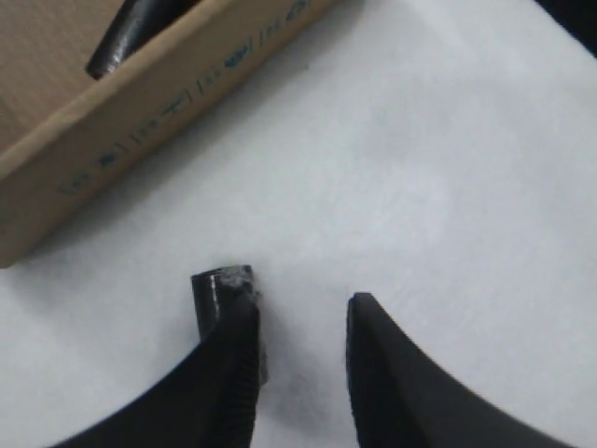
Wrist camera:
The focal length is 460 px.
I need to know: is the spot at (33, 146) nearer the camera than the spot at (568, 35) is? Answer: Yes.
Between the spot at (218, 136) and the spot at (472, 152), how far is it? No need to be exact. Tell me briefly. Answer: Looks like 0.09 metres.
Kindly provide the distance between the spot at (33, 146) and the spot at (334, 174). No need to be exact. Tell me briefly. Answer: Close to 0.09 metres.
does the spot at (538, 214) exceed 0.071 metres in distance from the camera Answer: Yes.
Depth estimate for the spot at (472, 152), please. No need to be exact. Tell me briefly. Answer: Somewhere near 0.16 metres.
